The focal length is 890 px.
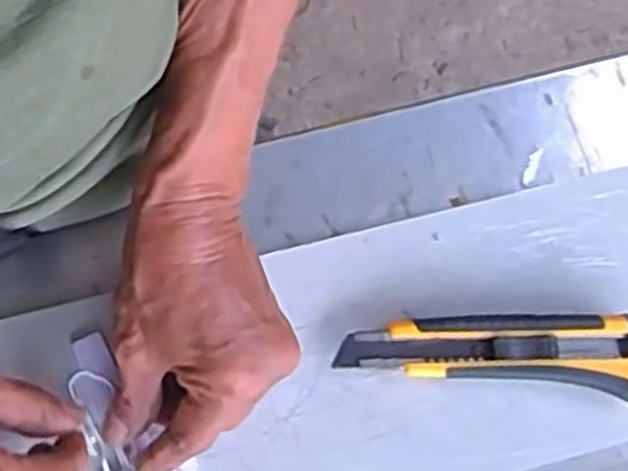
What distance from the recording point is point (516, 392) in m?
0.489

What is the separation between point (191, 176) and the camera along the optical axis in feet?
1.251

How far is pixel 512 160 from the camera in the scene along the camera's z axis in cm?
52.0

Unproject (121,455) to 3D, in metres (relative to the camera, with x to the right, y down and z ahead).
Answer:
(-0.097, 0.109, 0.447)

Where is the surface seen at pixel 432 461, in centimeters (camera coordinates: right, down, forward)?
(5.7, 11.3, 48.3)

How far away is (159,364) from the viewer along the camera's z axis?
1.305 ft

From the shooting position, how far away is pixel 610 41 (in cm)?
138.3

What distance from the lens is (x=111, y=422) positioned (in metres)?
0.436

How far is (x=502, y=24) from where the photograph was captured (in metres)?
1.385

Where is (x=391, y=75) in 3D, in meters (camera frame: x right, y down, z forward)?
(0.111, -0.241, 1.343)

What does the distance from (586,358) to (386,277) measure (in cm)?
10.5

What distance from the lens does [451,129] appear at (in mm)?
517

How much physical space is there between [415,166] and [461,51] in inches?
35.73

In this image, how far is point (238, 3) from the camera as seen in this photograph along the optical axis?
0.362 metres

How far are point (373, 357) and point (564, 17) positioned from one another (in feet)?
3.454
